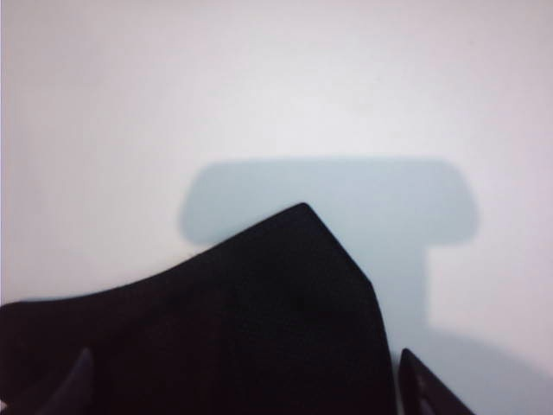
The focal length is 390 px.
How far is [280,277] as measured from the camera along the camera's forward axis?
0.103m

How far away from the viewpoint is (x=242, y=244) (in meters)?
0.105

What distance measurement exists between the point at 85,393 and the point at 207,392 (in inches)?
1.11

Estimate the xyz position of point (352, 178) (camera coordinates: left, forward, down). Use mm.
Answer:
(-19, 108, -8)

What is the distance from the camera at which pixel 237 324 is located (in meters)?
0.101

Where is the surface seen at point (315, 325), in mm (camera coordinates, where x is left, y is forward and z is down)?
(-9, 100, 30)

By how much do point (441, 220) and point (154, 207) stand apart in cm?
7.8

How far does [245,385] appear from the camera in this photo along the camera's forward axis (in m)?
0.098

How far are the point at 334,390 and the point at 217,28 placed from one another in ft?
0.347

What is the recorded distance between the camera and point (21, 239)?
0.112m

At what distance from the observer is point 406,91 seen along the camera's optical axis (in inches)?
4.37

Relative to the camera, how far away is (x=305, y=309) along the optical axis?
101 mm

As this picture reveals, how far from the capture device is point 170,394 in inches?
3.87

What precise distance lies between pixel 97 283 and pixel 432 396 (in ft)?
0.288

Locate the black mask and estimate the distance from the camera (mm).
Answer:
(216, 328), 101 mm
